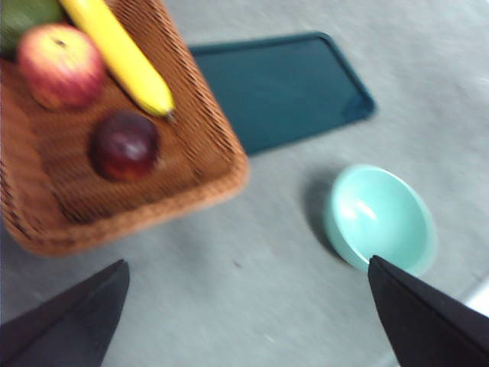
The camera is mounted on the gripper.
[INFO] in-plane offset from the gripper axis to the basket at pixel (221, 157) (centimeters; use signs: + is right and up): (-2.9, -2.3)
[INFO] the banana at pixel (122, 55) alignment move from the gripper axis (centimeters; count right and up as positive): (-12.8, 7.0)
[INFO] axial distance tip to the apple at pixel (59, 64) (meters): 0.205
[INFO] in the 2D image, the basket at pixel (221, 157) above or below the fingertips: above
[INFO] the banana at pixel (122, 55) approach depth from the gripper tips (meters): 0.266
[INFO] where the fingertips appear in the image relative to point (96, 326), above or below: above
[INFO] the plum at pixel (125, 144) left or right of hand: left
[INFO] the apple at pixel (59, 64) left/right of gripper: left
